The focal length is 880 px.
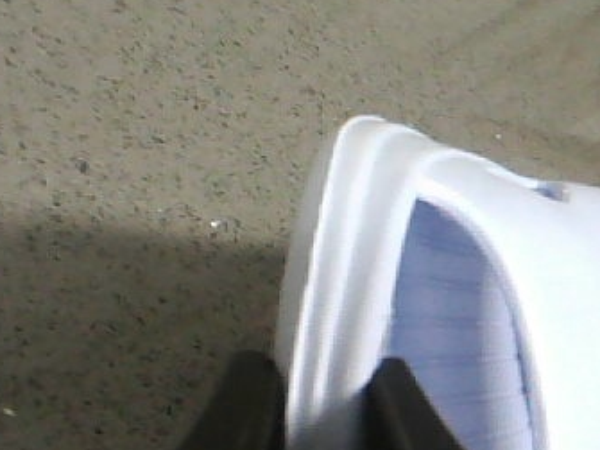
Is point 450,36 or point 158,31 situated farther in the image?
point 450,36

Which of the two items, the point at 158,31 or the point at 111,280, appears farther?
the point at 158,31

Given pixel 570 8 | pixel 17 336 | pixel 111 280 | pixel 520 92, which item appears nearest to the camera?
pixel 17 336

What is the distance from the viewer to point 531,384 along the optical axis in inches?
5.61

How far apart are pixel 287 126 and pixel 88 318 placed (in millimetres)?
153

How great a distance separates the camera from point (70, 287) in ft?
0.95

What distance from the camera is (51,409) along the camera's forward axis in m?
0.27

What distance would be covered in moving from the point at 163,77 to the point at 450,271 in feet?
0.72

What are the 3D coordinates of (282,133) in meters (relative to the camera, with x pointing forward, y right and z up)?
(0.401, -0.008, 0.042)

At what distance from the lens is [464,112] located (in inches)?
21.25

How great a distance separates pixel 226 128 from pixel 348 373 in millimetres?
276

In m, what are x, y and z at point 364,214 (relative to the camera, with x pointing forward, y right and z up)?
(0.126, 0.009, 0.002)

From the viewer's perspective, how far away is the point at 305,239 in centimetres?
12.5

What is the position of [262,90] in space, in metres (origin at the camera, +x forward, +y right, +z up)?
(0.404, -0.017, 0.062)

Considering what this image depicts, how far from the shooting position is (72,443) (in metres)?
0.27

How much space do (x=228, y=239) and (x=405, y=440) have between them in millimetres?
261

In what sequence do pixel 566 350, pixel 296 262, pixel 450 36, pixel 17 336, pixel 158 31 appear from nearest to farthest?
pixel 296 262, pixel 566 350, pixel 17 336, pixel 158 31, pixel 450 36

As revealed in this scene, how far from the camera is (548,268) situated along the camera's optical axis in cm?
15.1

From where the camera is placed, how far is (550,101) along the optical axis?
64.2cm

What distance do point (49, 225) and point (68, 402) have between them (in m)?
0.06

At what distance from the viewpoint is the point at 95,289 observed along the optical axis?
0.968 ft

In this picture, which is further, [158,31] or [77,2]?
[158,31]

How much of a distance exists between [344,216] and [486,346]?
59 millimetres
